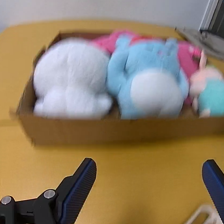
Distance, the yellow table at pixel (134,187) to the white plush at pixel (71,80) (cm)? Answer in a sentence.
The Euclidean distance from the yellow table at pixel (134,187) to the white plush at pixel (71,80) measures 19.8 cm.
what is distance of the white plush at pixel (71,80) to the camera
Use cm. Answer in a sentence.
Along the camera's viewing axis, the white plush at pixel (71,80) is 26.1 cm out.
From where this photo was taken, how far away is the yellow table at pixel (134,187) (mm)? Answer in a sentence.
Seen from the camera, the yellow table at pixel (134,187) lies at a depth of 242 mm.
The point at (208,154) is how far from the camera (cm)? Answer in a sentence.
From the viewpoint of this photo, the point at (208,154) is 28.6 cm away.
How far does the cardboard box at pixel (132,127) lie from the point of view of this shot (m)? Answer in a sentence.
Relative to the camera, the cardboard box at pixel (132,127) sits at a depth of 0.255 m.
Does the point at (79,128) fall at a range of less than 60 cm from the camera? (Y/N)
Y
